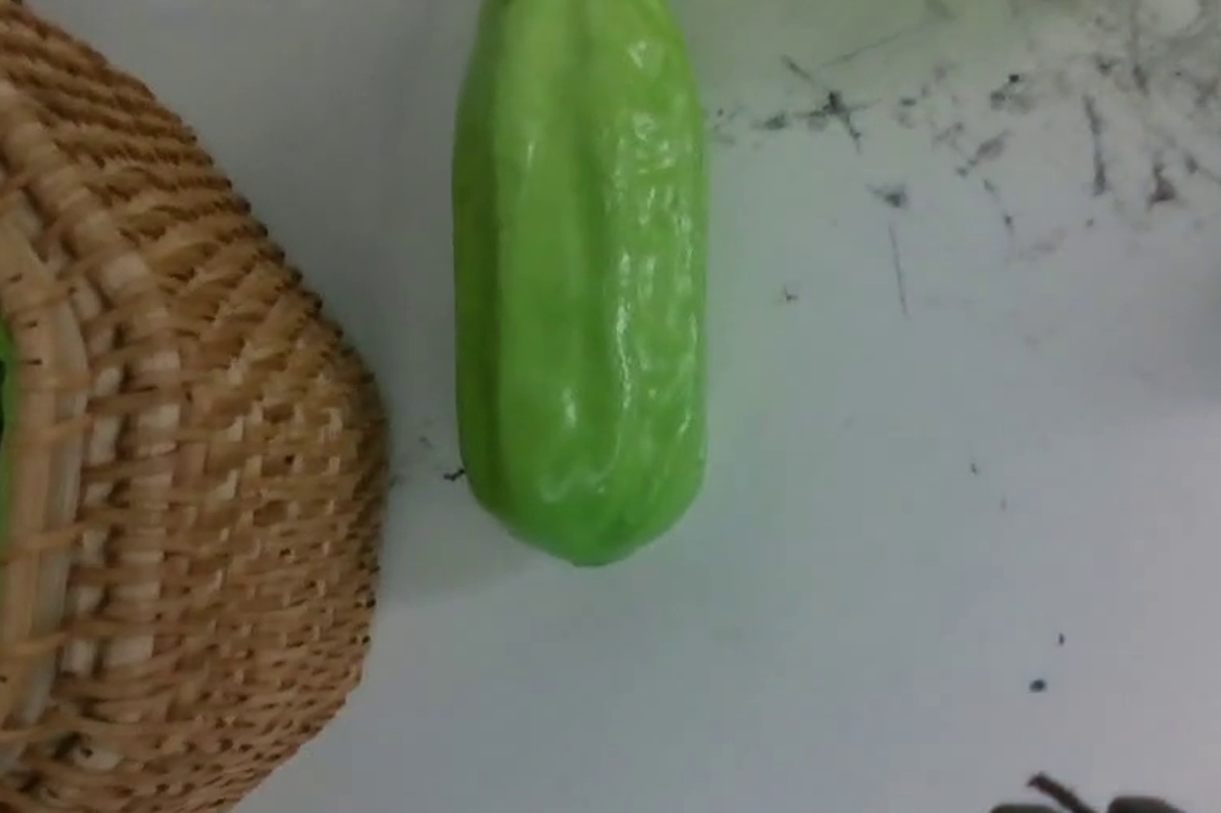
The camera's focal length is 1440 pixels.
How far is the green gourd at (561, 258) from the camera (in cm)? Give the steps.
True span ≈ 4.4 cm
Edge pixels: (454, 258), (705, 258)
Apparent span = 705 − 454 = 251 px
Depth = focal length × true span / apparent span = 1440 × 4.4 / 251 = 25.2 cm
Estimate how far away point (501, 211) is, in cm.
24.2
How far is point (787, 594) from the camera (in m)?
0.283
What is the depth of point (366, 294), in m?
0.302
